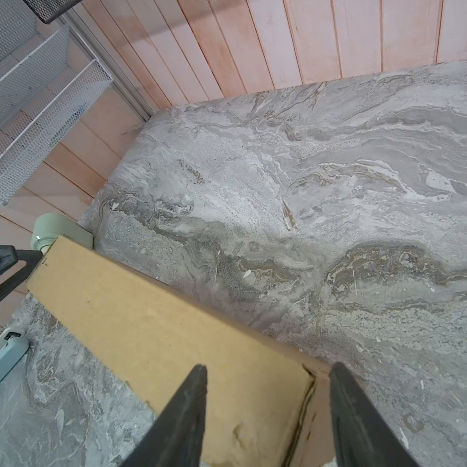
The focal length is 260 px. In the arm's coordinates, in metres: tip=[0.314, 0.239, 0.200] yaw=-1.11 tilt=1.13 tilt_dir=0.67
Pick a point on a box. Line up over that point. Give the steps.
Box: at (149, 331)
Going straight down, the gripper lands at: (290, 387)
Offset right in the image ≈ -0.089 m
Offset up in the image ≈ 0.033 m
Image right, in the arm's axes = (cos(yaw), sin(yaw)) = (cos(-1.11), sin(-1.11)) = (0.445, -0.896)
Image up, in the arm's axes = (-sin(yaw), cos(yaw)) = (0.896, 0.445)
Move = offset right · image right + offset up · image up = -0.089 · (0.445, -0.896) + 0.033 · (0.896, 0.445) = (-0.010, 0.094) m
New position = tip + move = (0.314, 0.239) + (-0.010, 0.094) = (0.304, 0.333) m
Length of the move = √((-0.010)² + 0.094²) = 0.095 m
Lined up before moving (within 0.02 m)? 0.095 ≥ 0.02, so no
